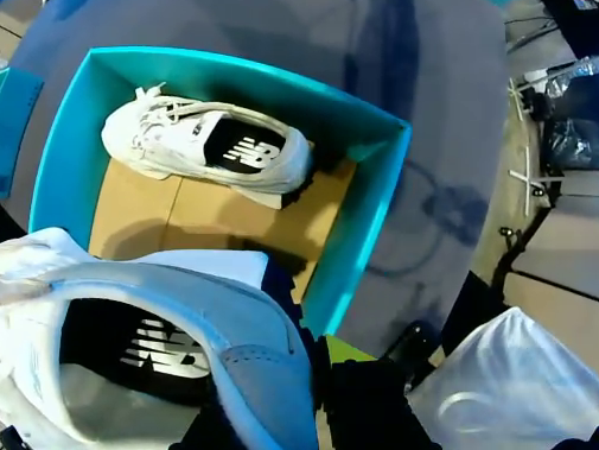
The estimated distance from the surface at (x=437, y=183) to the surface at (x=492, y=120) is 19.8cm.
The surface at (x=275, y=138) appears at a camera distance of 26.4cm.
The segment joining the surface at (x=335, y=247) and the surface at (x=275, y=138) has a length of 13.6cm.
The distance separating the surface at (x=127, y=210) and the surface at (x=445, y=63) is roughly 57.0cm.
